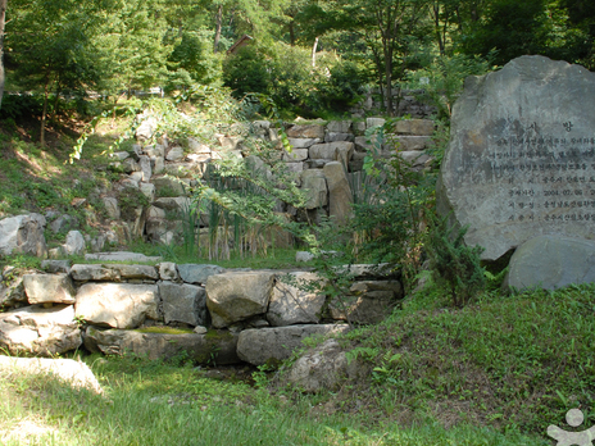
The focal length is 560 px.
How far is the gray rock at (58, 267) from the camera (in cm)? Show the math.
Opposite edges: (40, 265), (71, 266)
Actual span ≈ 33.7 cm
Span in the image = √((71 - 40)² + (266 - 265)²) = 31 px
Depth = focal length · actual span / span in the image = 560 · 33.7 / 31 = 608.8 cm
